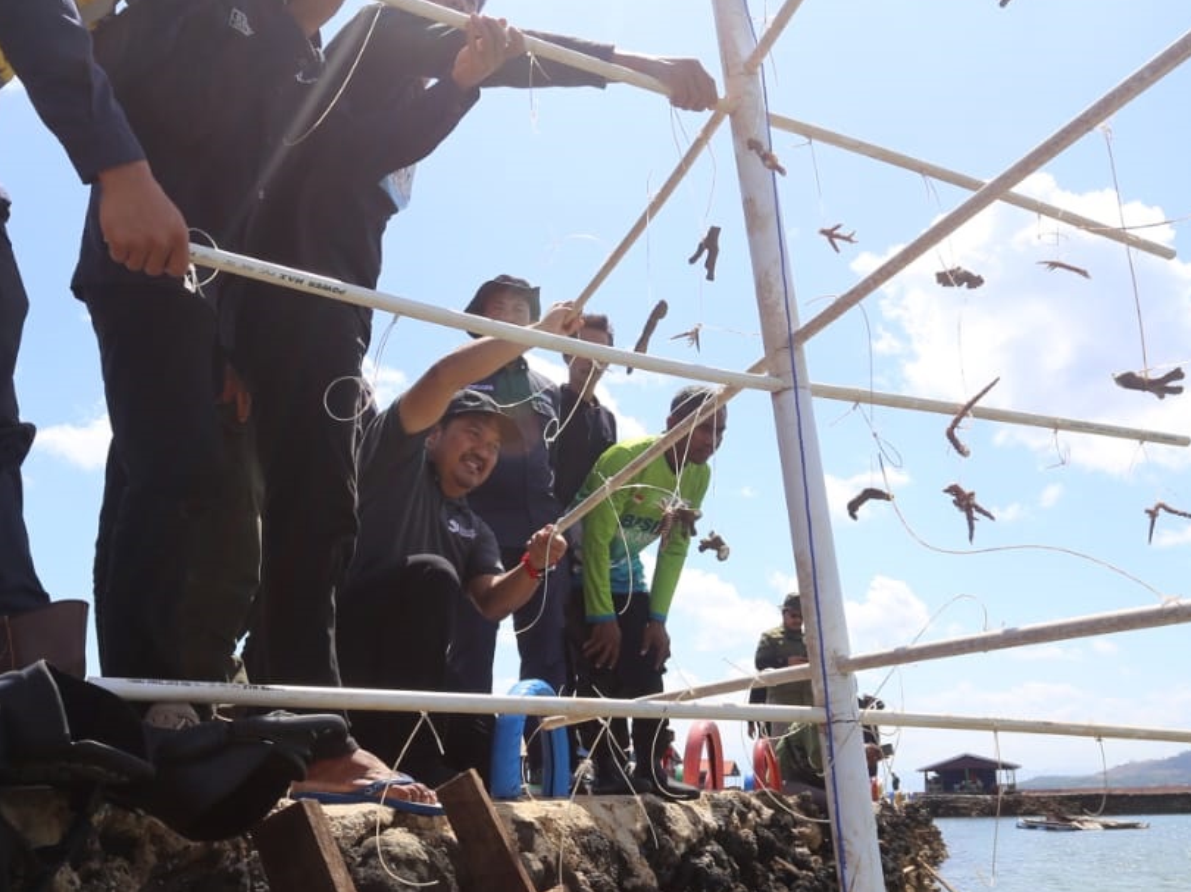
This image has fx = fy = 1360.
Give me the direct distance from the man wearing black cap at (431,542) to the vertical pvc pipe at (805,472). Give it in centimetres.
170.9 centimetres.
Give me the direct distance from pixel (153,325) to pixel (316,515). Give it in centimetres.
54.8 centimetres.
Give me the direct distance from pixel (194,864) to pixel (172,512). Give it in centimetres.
62.2 centimetres.
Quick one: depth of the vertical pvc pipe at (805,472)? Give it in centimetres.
213.1 centimetres.
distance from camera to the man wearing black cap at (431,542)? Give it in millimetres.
3694 millimetres.
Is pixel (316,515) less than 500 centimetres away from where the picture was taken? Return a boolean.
True
